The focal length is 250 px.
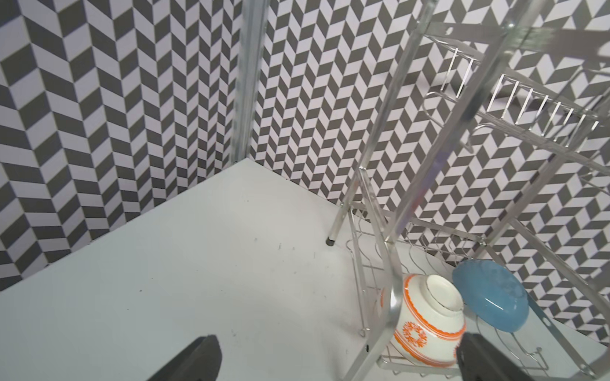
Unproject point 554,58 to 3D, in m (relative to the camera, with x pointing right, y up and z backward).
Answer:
(0.362, 0.180, -0.342)

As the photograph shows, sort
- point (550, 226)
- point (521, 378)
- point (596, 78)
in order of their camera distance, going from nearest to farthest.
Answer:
point (521, 378)
point (596, 78)
point (550, 226)

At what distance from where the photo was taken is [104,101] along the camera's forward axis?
1.051 feet

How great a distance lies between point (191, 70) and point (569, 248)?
73.9 centimetres

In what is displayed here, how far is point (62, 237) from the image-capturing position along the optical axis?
1.102 feet

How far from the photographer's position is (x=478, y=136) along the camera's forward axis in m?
0.421

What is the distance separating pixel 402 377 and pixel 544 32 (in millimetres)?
351

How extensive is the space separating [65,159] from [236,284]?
0.799ft

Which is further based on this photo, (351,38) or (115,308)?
(351,38)

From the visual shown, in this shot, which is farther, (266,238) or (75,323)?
(266,238)

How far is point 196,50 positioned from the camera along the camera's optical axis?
0.415m

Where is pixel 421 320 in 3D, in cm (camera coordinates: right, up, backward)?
(13.0, -13.6, -26.1)

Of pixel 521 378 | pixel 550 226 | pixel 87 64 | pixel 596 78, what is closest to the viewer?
pixel 521 378

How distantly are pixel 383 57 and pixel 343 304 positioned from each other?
39.4cm

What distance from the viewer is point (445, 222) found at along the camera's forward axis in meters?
0.500

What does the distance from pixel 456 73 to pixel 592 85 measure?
18.2 centimetres

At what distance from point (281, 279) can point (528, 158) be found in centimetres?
46.2

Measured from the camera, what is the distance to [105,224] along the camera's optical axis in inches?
15.25

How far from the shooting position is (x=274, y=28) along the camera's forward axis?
488 millimetres

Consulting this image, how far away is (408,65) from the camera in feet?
1.025

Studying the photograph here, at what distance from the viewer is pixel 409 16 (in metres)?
0.396

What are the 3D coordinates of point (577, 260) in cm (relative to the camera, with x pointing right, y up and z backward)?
(52.0, -12.4, -42.9)
